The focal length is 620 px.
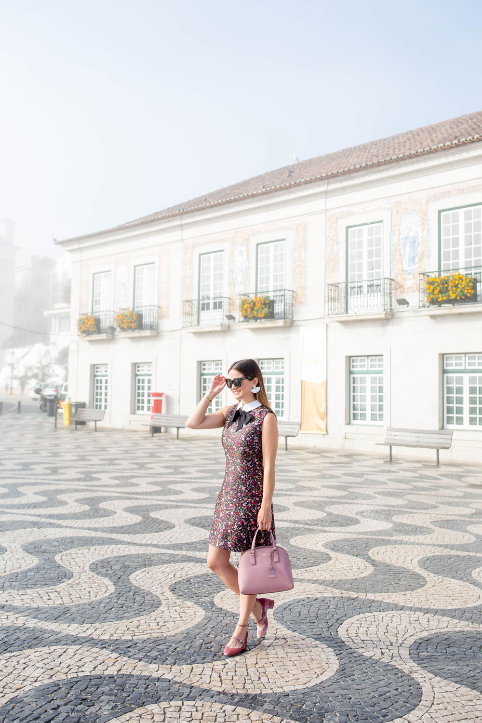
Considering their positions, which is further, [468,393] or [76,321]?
[76,321]

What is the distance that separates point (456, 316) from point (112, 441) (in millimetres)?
10065

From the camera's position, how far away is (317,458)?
14688 mm

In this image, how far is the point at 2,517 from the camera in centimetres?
691

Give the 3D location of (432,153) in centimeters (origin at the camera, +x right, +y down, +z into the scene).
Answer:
(488, -532, 1581)

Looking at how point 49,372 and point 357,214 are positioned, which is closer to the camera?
point 357,214

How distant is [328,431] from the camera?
17672mm

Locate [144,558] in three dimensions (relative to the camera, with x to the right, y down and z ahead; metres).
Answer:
(-0.84, 1.71, 5.38)

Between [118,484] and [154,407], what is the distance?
39.7 feet

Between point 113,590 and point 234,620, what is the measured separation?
1017mm

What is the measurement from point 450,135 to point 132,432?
1398 centimetres

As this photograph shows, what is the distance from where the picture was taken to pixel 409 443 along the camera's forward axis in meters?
13.5

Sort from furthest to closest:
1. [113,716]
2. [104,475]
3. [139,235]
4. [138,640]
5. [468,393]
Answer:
[139,235], [468,393], [104,475], [138,640], [113,716]

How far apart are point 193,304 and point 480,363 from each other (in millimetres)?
10161

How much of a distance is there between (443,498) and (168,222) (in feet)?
53.4

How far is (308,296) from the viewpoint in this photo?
18453 mm

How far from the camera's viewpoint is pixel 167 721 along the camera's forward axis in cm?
267

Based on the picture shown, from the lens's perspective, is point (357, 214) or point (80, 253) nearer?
point (357, 214)

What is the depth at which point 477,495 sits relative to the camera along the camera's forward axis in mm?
9430

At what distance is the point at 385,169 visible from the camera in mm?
16797

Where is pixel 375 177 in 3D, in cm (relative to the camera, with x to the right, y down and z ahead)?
(370, -506, 1700)

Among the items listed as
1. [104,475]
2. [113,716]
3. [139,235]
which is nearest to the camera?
[113,716]

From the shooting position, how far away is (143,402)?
23.3 m
